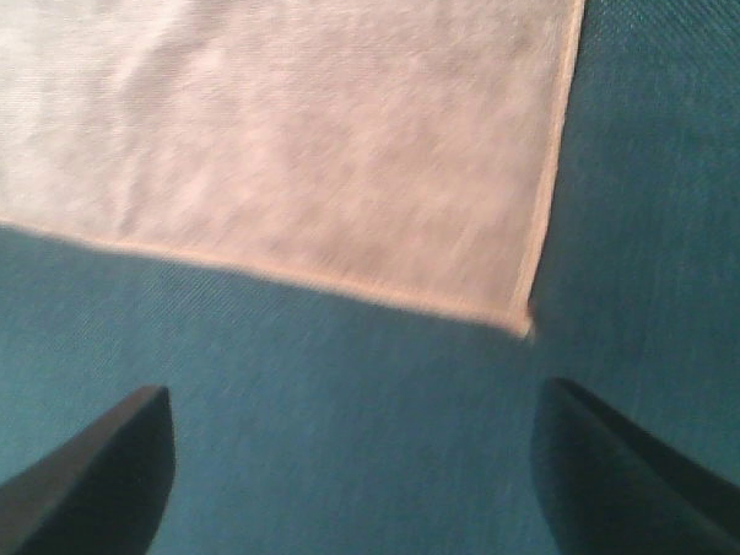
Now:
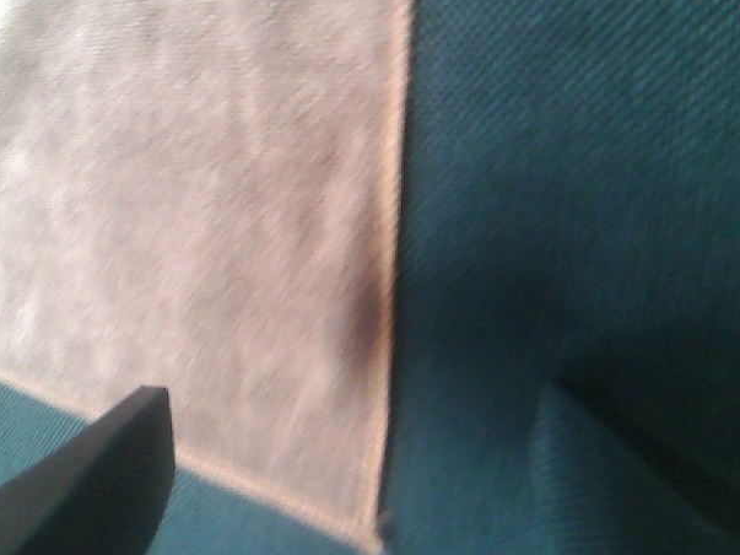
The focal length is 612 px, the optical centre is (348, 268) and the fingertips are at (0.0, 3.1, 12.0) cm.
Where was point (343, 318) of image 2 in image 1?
[518, 154]
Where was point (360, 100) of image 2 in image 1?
out of view
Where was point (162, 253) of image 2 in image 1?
[354, 123]
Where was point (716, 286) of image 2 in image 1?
out of view
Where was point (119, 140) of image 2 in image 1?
[326, 37]
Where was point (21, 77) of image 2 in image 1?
out of view
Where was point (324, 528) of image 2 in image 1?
[479, 320]
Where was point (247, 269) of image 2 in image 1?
[436, 127]
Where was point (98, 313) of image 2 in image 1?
[276, 179]
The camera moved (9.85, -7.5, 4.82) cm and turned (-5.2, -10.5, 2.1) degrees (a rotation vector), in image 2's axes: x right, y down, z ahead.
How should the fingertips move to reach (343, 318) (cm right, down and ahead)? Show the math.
Match in image 1: (518, 154)
Lens distortion: small
Corrected for the turn = (518, 154) rotated by (5.2, 10.5, -2.1) degrees = (647, 76)
Parallax in x = 647 − 343 = 304 px
Pixels from centre = 647 − 348 = 299 px
Depth = (focal length × move right − pixels from centre × move ahead) / parallax = (612 × 9.85 − 299 × 4.82) / 304 = (6028.2 − 1441.18) / 304 = 4587.02 / 304 = 15.1 cm
Right of the camera = (x − centre x) × depth / focal length = (343 − 348) × 15.1 / 612 = -0.1 cm
Down from the camera = (y − centre y) × depth / focal length = (318 − 268) × 15.1 / 612 = 1.2 cm
From the fingertips = (right, down, depth) − fingertips = (-0.1, 1.2, 15.1) − (0.0, 3.1, 12.0) = (-0.1, -1.9, 3.1) cm
Between the fingers? no
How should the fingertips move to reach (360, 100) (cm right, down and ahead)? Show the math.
Match in image 1: out of view, so can't triangulate
Estimated depth ≈ 13.7 cm
Right of the camera = (x − centre x) × depth / focal length = (360 − 348) × 13.7 / 612 = 0.3 cm
Down from the camera = (y − centre y) × depth / focal length = (100 − 268) × 13.7 / 612 = -3.8 cm
From the fingertips = (right, down, depth) − fingertips = (0.3, -3.8, 13.7) − (0.0, 3.1, 12.0) = (0.3, -6.9, 1.7) cm
Between the fingers? no
